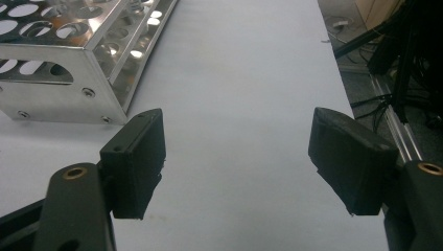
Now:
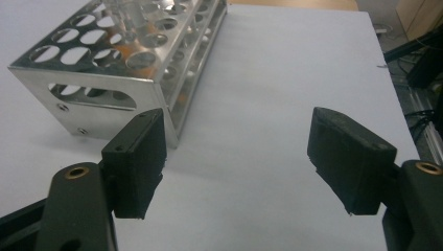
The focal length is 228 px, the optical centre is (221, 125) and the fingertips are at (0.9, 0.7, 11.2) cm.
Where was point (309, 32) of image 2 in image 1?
[260, 14]
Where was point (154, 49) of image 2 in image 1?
[87, 20]
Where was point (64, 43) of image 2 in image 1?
out of view
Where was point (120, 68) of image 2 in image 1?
[50, 38]
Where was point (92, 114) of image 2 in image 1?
[30, 93]
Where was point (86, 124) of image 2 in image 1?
[26, 106]
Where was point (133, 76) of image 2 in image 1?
[62, 45]
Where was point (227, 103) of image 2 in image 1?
[179, 81]
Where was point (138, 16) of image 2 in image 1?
out of view
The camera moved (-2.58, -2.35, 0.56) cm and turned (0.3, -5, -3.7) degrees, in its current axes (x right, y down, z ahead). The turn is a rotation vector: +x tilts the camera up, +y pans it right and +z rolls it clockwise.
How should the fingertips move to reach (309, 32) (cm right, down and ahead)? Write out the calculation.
Same point in image 1: (260, 14)
Lens distortion: small
Without the rotation = (260, 14) rotated by (-0.3, 5, 3.7) degrees = (288, 17)
Shift in x = 288 − 309 = -21 px
Pixels from centre = 288 − 221 = 67 px
Depth = (focal length × move right − pixels from centre × move ahead) / shift = (228 × (-2.58) − 67 × 0.56) / (-21) = (-588.24 − 37.52) / (-21) = -625.76 / (-21) = 29.8 cm
Right of the camera ≈ 11.7 cm
Down from the camera ≈ -12.2 cm
Offset = (right, down, depth) − fingertips = (11.7, -12.2, 29.8) − (0.9, 0.7, 11.2) = (10.8, -12.9, 18.6) cm
If I closed now, would that point be between the fingertips? no
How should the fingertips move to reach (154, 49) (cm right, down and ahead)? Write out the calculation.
Same point in image 1: (87, 20)
Lens distortion: small
Without the rotation = (87, 20) rotated by (-0.3, 5, 3.7) degrees = (119, 19)
Shift in x = 119 − 154 = -35 px
Pixels from centre = 119 − 221 = -102 px
Depth = (focal length × move right − pixels from centre × move ahead) / shift = (228 × (-2.58) − (-102) × 0.56) / (-35) = (-588.24 − (-57.12)) / (-35) = -531.12 / (-35) = 15.2 cm
Right of the camera = (x − centre x) × depth / focal length = (154 − 221) × 15.2 / 228 = -4.5 cm
Down from the camera = (y − centre y) × depth / focal length = (49 − 125) × 15.2 / 228 = -5.1 cm
Offset = (right, down, depth) − fingertips = (-4.5, -5.1, 15.2) − (0.9, 0.7, 11.2) = (-5.4, -5.8, 4.0) cm
If I closed now, would that point be between the fingertips? no
